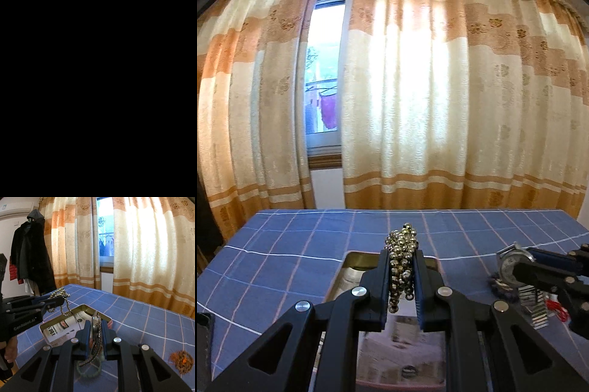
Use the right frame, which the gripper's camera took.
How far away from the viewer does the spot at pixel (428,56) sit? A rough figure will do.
The camera is 24 inches from the spot at pixel (428,56).
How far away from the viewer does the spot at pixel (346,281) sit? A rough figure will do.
The camera is 11 inches from the spot at pixel (346,281).
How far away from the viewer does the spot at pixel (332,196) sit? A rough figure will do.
The camera is 36 inches from the spot at pixel (332,196).
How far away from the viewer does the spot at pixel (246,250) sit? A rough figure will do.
The camera is 13 inches from the spot at pixel (246,250).
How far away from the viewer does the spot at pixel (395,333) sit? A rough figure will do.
The camera is 8 inches from the spot at pixel (395,333).
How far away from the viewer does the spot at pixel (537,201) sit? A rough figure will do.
The camera is 37 inches from the spot at pixel (537,201).
